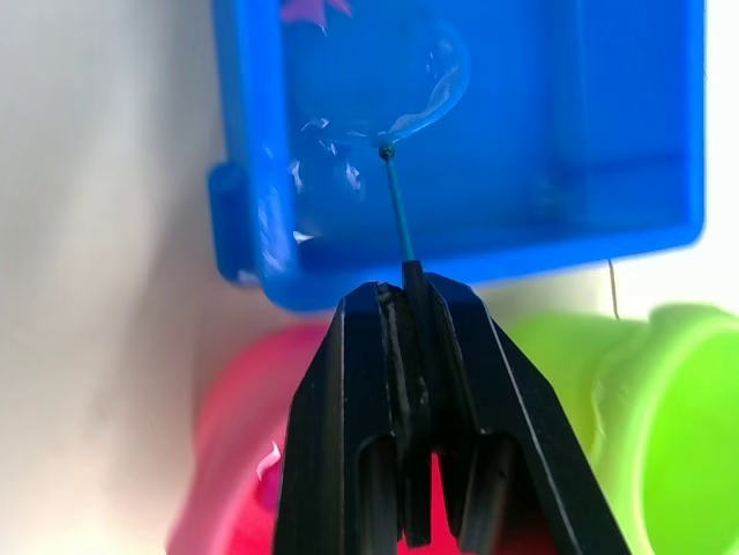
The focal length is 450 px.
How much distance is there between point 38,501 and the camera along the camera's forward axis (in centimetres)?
15.6

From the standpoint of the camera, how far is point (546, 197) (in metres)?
0.237

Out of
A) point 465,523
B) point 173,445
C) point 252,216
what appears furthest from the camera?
point 173,445

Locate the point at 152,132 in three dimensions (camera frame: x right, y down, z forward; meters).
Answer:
(-0.080, -0.052, 0.167)

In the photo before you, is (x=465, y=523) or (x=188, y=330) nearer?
(x=465, y=523)

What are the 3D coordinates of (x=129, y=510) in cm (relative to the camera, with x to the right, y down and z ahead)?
(-8.9, 8.9, 16.7)

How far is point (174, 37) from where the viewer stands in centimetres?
16.9

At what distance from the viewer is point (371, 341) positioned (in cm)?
6.6

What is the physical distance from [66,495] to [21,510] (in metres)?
0.013

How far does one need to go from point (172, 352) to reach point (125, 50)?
0.112 meters

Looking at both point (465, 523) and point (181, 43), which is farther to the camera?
point (181, 43)

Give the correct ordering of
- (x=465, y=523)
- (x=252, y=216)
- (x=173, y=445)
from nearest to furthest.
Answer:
(x=465, y=523) → (x=252, y=216) → (x=173, y=445)

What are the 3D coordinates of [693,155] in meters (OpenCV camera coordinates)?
(0.143, -0.052, 0.195)

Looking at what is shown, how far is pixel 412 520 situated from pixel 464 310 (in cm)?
3.2

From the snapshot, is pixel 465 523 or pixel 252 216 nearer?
pixel 465 523

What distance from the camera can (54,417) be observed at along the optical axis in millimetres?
157

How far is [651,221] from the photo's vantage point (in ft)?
0.683

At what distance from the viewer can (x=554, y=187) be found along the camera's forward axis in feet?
0.783

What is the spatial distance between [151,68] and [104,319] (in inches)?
3.70

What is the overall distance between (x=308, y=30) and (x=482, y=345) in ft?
0.508

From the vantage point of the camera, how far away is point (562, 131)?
237 mm

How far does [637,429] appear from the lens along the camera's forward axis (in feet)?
0.511
